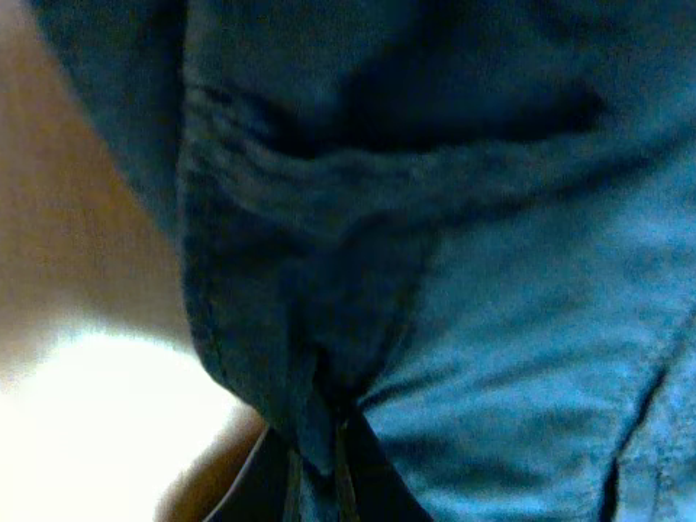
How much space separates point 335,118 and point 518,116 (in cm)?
4.9

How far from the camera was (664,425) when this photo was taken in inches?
6.85

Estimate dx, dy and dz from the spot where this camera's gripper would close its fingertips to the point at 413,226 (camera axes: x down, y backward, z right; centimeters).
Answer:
(-4.3, -3.2, 2.5)

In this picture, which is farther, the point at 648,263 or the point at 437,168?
the point at 648,263

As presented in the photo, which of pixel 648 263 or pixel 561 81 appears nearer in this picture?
pixel 561 81

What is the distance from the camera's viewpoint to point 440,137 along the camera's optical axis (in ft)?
0.398

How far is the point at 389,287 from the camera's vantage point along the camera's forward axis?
0.420 feet

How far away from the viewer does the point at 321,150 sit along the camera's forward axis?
11.2cm

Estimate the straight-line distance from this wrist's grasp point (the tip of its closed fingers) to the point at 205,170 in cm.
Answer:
6.1

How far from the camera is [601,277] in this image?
0.481 feet

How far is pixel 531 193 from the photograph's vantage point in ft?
0.432

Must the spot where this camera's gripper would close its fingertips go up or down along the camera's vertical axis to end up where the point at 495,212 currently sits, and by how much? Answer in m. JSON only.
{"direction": "up", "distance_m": 0.047}

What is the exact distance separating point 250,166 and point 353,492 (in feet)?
0.241

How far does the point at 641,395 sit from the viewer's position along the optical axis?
166mm

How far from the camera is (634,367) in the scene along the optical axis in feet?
0.530

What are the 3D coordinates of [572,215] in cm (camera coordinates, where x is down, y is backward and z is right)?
(-1.3, -13.7, 6.3)

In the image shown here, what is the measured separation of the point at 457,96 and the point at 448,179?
0.020 metres

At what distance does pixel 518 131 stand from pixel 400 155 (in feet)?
0.107

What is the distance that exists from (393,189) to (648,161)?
76 mm

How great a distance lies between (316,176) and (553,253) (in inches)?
2.90

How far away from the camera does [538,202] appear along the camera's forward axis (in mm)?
133

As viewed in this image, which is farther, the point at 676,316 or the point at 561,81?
the point at 676,316

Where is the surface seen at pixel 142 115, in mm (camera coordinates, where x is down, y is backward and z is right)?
(-31, -97, -44)

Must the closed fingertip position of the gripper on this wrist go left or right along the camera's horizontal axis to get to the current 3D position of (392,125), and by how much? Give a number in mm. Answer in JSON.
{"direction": "right", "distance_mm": 18}

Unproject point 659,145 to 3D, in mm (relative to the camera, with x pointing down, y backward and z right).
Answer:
(-32, -136, 87)
